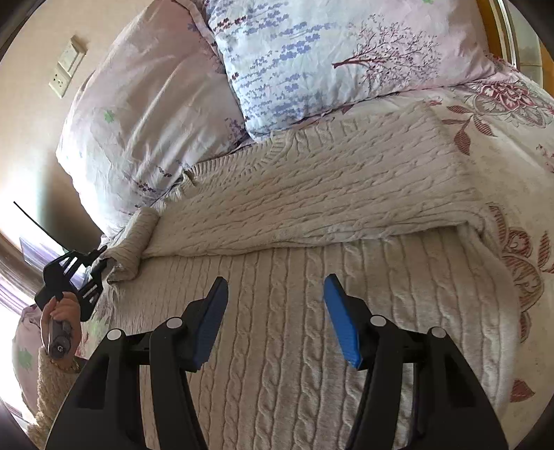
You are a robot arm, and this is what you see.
### What's the range from the camera to the point at (307,154)? Use centimeters. Answer in JSON.
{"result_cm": 21.1}

### Between the point at (314,369) and the point at (254,279), what's the distance? Use centimeters. Answer in JSON.
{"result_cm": 8.0}

### Distance of the point at (314,369) from the lens? Use centimeters. Answer in JSON.
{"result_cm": 9.6}

### Compare the depth of the point at (159,214) and the point at (202,285). Which is farther? Answer in JSON.
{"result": "point at (159,214)"}

### What distance is the point at (254,279) from the camera at? Use centimeters. Answer in JSON.
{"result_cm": 15.6}

### Compared with the point at (294,149), is the point at (374,257) closer to the camera? Answer in JSON.
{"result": true}

